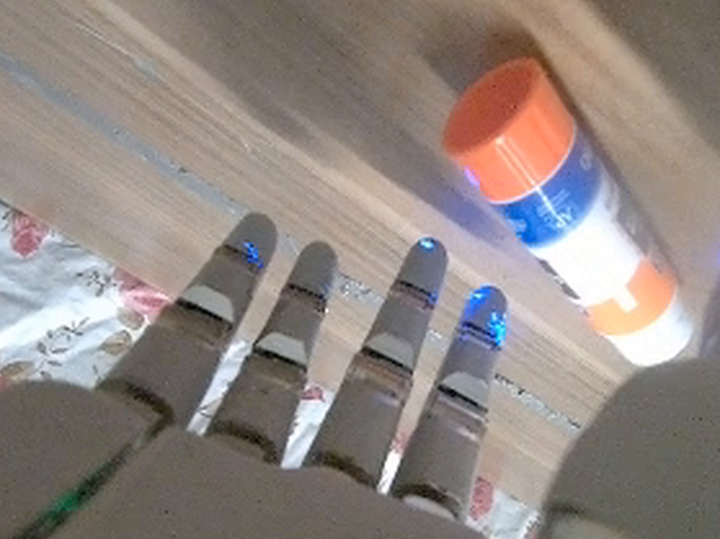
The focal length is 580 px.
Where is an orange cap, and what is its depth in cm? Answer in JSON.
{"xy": [507, 137], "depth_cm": 12.1}
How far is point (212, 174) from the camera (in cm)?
25.4
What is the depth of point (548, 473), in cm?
46.7
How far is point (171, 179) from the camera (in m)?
0.278
